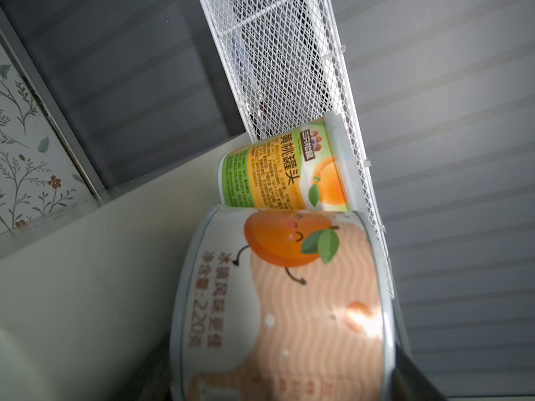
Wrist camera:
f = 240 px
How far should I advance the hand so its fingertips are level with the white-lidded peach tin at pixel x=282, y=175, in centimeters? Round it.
Still 7 centimeters.
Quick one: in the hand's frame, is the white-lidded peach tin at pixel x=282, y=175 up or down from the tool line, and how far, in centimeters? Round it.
Move the gripper 3 centimeters up.
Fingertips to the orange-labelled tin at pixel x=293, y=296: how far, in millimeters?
About 33 millimeters straight-line.
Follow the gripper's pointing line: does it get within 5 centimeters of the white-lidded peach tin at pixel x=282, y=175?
yes
